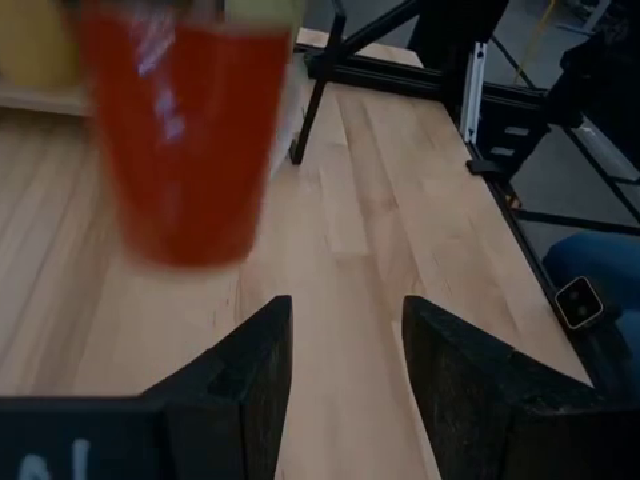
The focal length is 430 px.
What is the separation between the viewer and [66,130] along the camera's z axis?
463 millimetres

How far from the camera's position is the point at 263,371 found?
0.222 ft

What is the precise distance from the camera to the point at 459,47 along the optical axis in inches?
26.78

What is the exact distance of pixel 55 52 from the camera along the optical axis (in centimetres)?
41.6

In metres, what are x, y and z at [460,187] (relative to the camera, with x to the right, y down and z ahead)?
(0.188, -0.071, 0.580)

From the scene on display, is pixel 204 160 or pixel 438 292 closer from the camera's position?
pixel 204 160

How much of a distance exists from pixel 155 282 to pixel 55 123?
0.24 meters

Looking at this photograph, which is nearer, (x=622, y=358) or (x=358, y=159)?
(x=622, y=358)

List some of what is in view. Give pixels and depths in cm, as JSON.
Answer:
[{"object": "red mug", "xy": [183, 127], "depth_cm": 16.7}]

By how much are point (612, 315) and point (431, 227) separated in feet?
0.65

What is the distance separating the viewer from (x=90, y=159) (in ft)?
1.46

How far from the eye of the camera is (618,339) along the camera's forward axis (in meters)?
0.41

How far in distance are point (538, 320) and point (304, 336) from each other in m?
0.25

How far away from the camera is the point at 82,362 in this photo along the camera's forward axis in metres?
0.31

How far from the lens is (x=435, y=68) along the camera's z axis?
0.80 metres

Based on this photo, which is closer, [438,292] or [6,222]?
[6,222]

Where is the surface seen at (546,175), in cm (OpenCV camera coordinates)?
(123.8, -35.4, 236.7)

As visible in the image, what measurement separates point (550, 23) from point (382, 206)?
406.1cm
